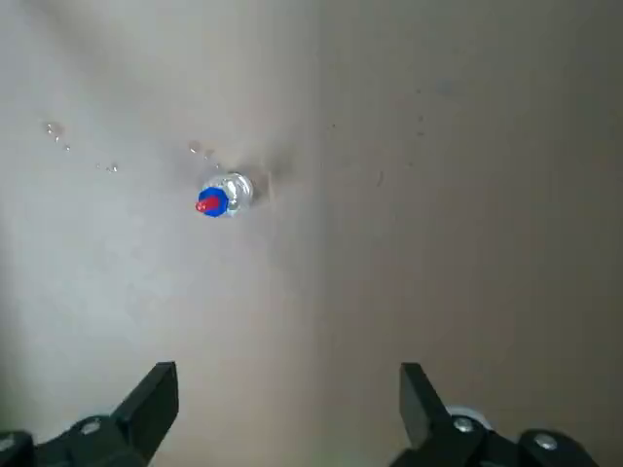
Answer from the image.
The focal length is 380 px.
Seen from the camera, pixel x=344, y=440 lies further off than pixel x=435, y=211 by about 9.3 cm.
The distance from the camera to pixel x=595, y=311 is 55.7 cm.
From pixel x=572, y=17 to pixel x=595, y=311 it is 41.0 cm.
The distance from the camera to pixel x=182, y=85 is 52.3 cm.
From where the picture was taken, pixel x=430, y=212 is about 53.9 cm away.
